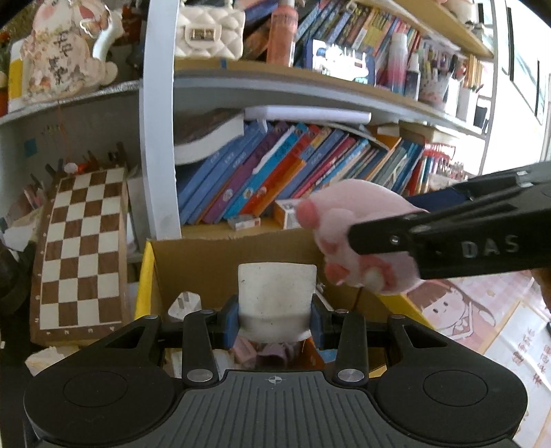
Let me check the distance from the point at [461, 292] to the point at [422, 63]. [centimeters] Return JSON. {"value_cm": 53.2}
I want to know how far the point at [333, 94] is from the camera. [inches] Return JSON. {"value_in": 19.0}
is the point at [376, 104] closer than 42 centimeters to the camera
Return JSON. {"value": false}
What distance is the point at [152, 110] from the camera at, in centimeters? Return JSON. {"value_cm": 26.9}
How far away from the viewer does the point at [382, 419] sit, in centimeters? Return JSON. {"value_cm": 4.2}
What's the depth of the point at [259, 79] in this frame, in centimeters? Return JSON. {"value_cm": 40.0}
